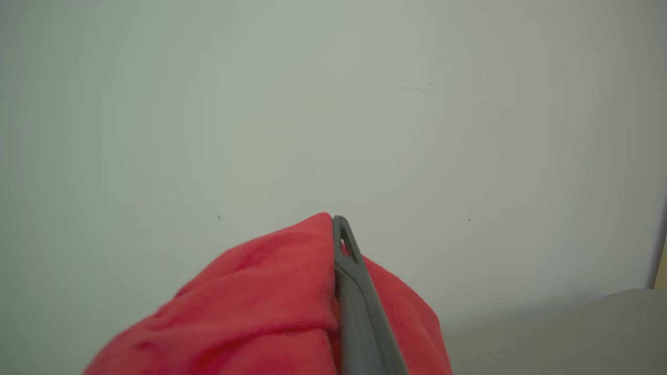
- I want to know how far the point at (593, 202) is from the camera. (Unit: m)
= 0.617
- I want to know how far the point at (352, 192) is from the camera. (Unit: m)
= 0.516
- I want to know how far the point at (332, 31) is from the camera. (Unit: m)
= 0.454
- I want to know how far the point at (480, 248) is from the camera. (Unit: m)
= 0.592
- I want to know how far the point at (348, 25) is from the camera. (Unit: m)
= 0.455
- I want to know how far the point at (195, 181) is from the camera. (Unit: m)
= 0.463
